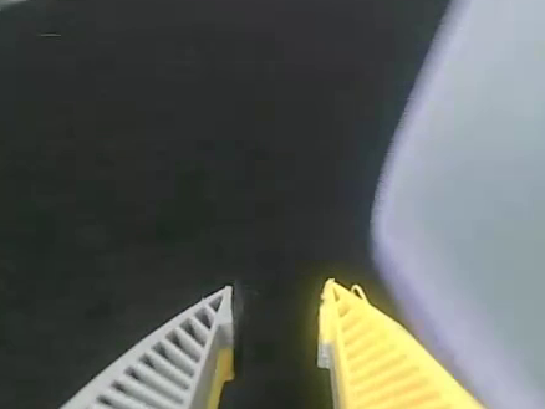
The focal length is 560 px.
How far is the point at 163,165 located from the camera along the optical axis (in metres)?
0.27

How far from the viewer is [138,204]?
0.849ft

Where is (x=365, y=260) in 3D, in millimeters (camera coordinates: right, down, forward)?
(38, 23, 230)

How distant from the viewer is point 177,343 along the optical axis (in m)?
0.11

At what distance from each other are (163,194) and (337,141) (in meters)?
0.09

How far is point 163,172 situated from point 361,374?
189 millimetres

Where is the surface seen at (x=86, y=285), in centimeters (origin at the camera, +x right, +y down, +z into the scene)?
(-7.6, 3.3, 23.5)

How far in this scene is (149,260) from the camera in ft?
0.79

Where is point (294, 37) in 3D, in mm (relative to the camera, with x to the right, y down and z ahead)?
(13, -95, 325)

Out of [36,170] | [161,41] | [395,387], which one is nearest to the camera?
[395,387]

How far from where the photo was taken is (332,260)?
0.23 meters

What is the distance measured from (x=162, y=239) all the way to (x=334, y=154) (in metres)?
0.09

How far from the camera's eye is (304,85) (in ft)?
0.98

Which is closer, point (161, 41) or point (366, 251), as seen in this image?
point (366, 251)

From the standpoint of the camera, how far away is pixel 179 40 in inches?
13.06

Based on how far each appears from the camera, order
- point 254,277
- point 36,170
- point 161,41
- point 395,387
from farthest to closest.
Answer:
point 161,41 > point 36,170 > point 254,277 > point 395,387

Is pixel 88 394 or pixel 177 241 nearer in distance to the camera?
pixel 88 394

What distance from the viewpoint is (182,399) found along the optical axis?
0.313 feet

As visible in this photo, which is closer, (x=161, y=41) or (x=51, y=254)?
(x=51, y=254)

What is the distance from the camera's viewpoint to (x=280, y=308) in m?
0.22

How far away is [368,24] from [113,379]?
27.9 cm

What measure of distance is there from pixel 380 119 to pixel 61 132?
0.16 metres

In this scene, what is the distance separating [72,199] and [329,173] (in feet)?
0.39
